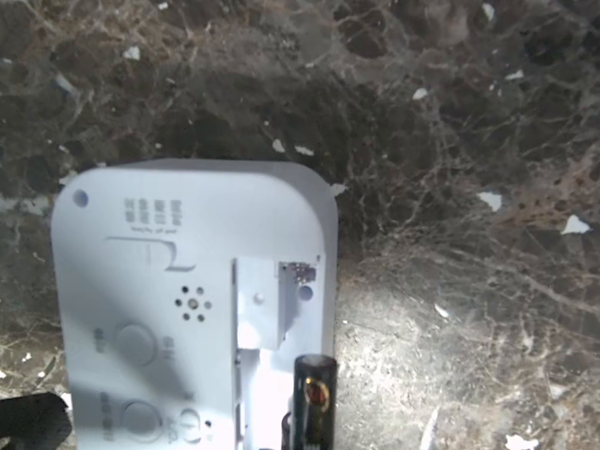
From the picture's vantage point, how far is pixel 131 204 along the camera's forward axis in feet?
0.34

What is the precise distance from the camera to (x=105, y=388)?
11.5 cm

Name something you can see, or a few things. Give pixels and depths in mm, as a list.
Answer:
- black battery (312,406): 88 mm

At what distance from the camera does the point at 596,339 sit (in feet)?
0.45

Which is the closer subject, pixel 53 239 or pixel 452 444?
pixel 53 239

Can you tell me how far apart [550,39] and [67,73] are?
0.16 metres

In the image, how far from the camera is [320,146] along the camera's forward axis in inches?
5.53

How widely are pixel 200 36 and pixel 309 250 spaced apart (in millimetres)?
86

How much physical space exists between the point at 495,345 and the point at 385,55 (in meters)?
0.10

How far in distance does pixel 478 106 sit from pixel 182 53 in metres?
0.10

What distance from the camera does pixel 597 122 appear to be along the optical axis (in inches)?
4.96

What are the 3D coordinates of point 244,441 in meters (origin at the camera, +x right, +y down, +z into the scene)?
(-0.016, 0.058, 0.113)

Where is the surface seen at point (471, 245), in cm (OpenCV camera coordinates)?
(6.0, 0.7, 13.8)

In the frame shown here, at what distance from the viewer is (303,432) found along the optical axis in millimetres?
87

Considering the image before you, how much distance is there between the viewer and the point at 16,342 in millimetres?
175

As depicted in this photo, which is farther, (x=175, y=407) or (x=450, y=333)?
(x=450, y=333)

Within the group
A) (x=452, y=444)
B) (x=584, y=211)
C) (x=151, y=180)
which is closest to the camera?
(x=151, y=180)

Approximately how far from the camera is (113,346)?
0.369 feet
